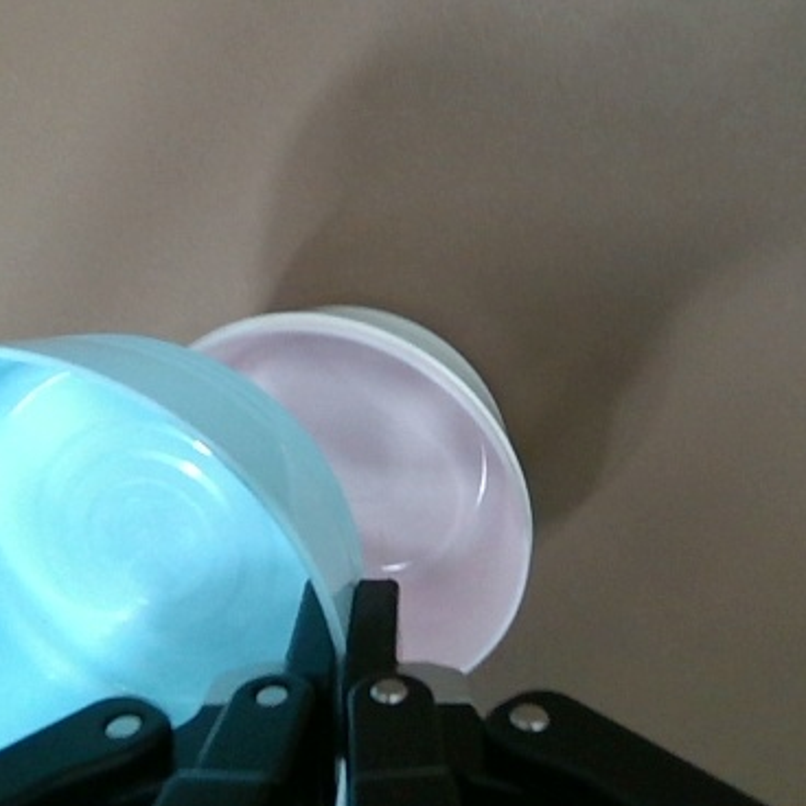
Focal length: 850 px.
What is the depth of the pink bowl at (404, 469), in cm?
24.0
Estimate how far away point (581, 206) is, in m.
0.242
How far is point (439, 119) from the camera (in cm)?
24.4
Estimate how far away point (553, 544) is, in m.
0.274
